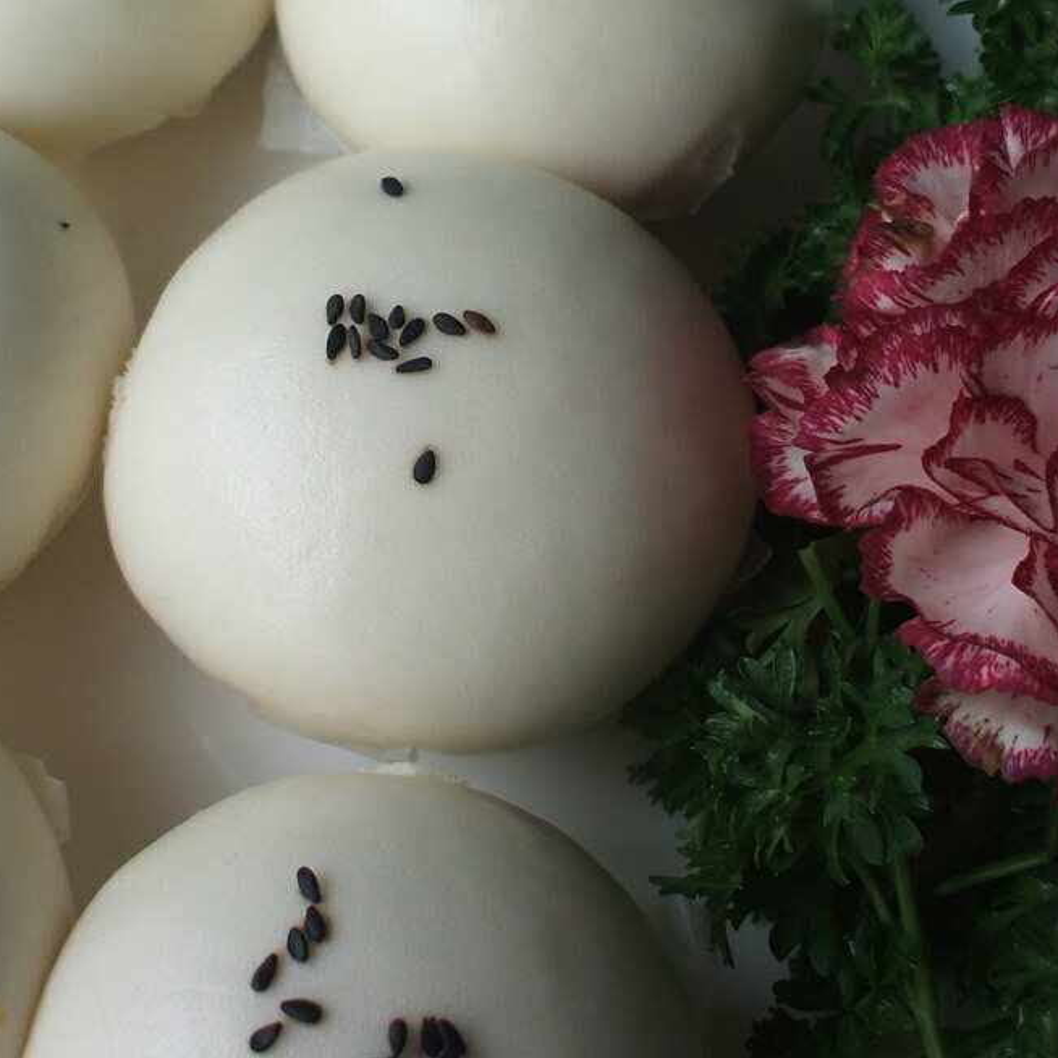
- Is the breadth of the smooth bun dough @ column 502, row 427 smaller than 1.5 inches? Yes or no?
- No.
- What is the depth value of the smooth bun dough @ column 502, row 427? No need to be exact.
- Its depth is about 0.21 metres.
